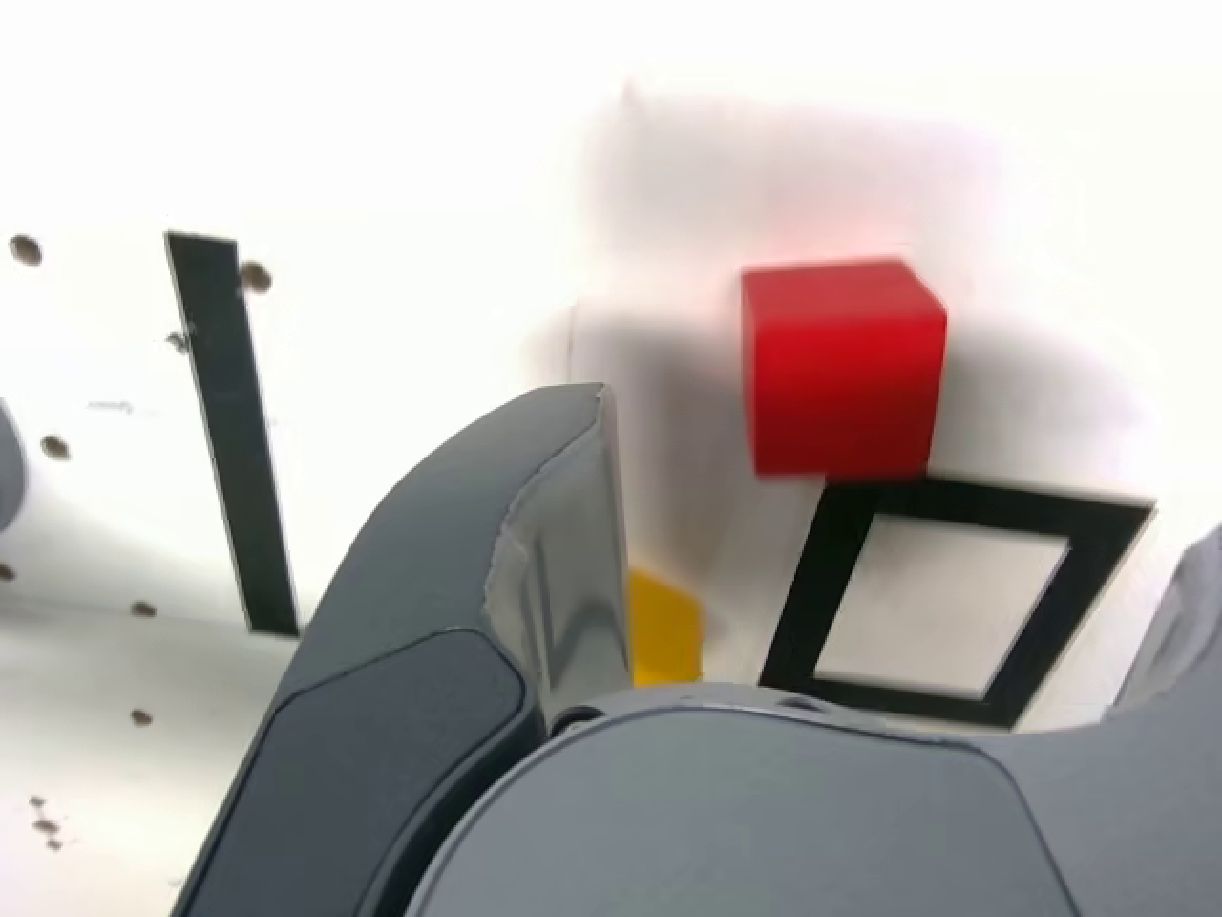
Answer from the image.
<question>If the black strip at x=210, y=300 were slid straight toward the red cube at x=842, y=339, would it move right or left across the image?</question>
<answer>right</answer>
<question>If the black strip were pulled directly toward the red cube at x=842, y=339, would it move to the right or left in the image?</question>
<answer>right</answer>
